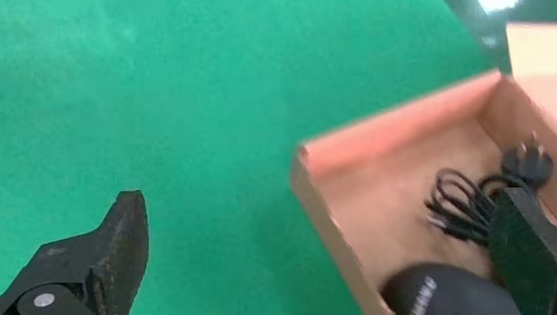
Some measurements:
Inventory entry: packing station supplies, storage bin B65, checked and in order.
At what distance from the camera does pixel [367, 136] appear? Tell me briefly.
Maybe 362 millimetres.
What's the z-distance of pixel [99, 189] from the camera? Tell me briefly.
361 millimetres.
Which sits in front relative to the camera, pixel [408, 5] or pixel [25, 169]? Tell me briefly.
pixel [25, 169]
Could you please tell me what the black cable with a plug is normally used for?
Supplying power to a device
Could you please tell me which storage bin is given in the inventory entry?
The storage bin given is B65.
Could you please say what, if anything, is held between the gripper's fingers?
Nothing clearly visible
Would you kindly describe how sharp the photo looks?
Rather blurry and soft
